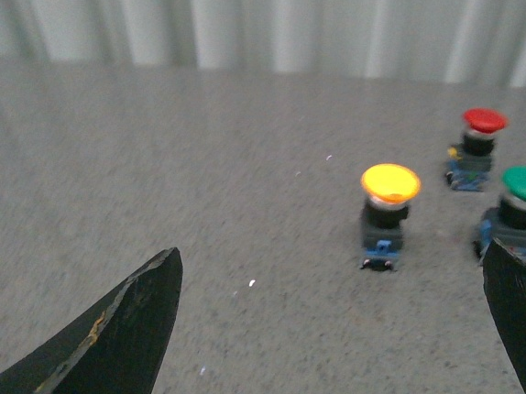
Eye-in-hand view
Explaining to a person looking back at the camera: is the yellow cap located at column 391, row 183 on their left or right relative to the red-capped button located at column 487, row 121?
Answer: right
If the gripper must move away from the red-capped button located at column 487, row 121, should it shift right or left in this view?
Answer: left
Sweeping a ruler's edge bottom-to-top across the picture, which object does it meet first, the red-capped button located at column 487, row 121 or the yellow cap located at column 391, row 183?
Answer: the yellow cap
